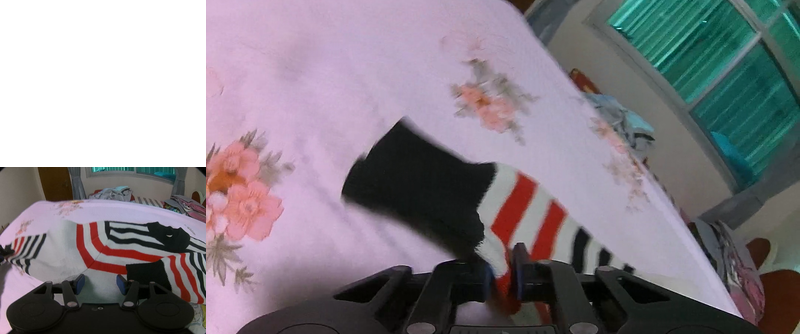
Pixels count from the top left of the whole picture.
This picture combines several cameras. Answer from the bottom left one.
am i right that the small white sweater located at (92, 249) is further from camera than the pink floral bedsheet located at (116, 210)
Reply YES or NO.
NO.

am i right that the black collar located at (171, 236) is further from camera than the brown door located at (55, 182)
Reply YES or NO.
NO.

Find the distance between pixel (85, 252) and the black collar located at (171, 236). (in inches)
Roughly 9.1 in.

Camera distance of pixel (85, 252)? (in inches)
Roughly 7.6 in.

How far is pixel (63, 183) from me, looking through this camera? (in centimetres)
Roughly 135.1 cm.

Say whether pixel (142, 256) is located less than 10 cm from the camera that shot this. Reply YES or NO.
NO.

